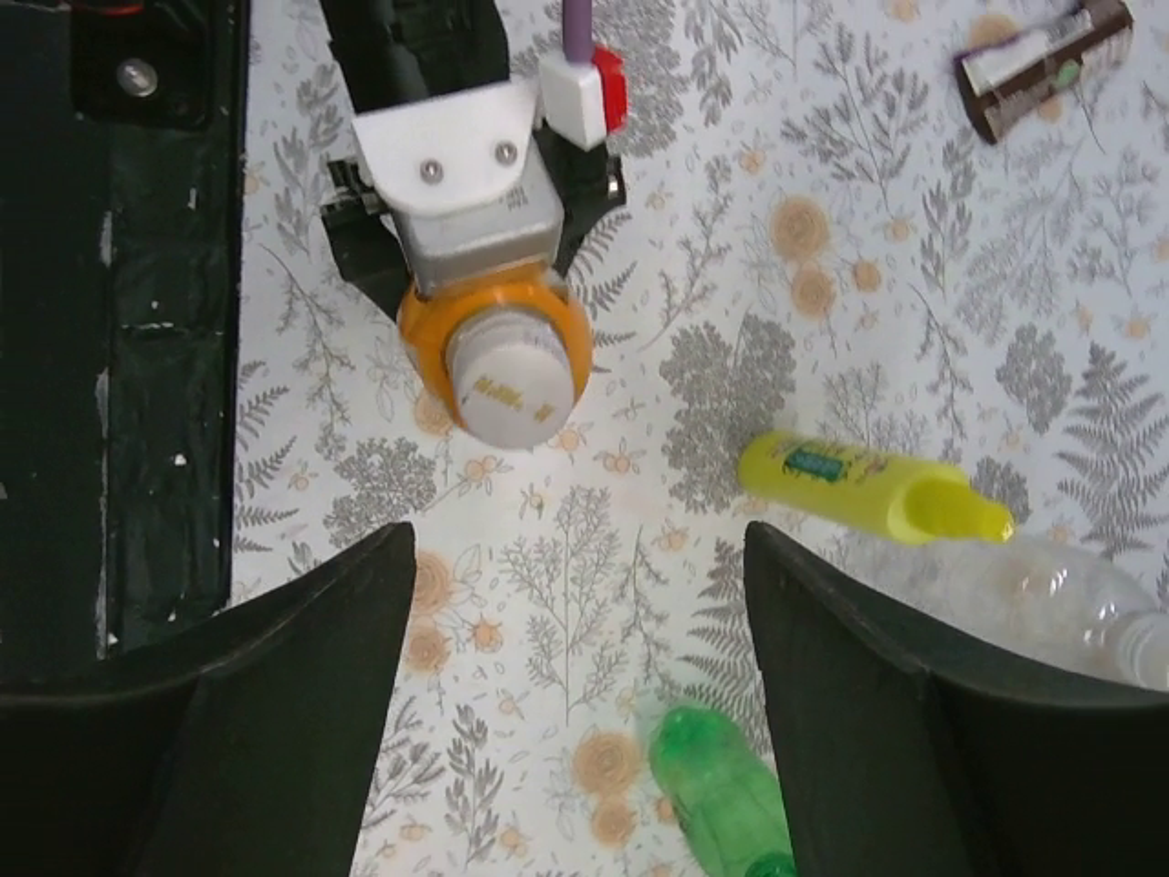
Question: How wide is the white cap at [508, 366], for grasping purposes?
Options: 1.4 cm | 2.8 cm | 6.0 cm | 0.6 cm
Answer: 2.8 cm

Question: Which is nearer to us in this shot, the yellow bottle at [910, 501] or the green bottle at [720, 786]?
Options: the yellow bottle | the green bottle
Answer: the yellow bottle

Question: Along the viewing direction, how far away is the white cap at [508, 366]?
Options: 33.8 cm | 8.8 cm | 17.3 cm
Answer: 17.3 cm

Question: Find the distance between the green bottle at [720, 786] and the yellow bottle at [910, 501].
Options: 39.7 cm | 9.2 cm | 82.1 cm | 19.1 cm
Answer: 19.1 cm

